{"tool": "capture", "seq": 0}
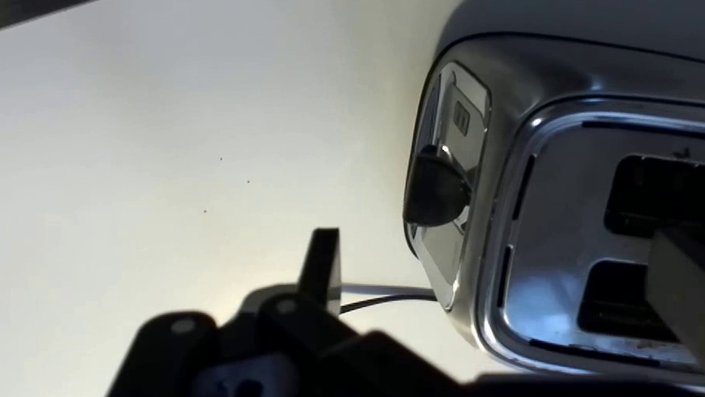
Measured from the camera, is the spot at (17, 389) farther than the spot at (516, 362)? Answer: Yep
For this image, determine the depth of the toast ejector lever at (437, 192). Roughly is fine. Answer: 29 cm
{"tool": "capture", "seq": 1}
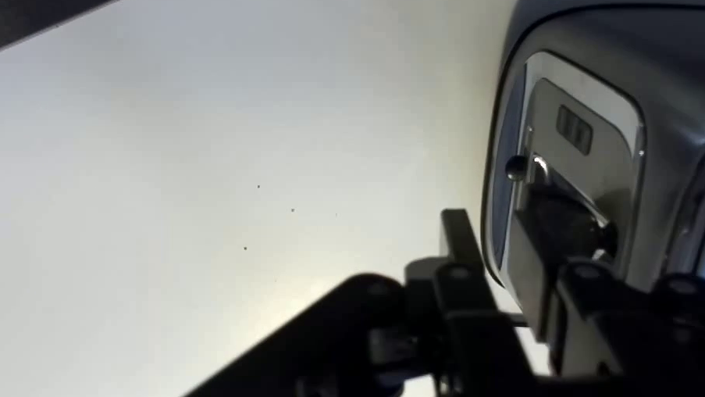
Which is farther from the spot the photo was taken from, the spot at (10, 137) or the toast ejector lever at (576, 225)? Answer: The spot at (10, 137)
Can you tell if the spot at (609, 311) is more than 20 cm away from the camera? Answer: Nope
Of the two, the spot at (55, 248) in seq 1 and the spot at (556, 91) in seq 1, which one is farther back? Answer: The spot at (55, 248) in seq 1
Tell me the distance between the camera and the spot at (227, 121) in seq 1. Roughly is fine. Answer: 35 cm
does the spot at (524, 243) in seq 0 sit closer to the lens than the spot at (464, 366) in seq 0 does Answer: Yep
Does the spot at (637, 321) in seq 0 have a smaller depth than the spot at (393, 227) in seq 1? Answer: Yep
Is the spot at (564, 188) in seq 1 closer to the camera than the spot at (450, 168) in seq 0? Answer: Yep
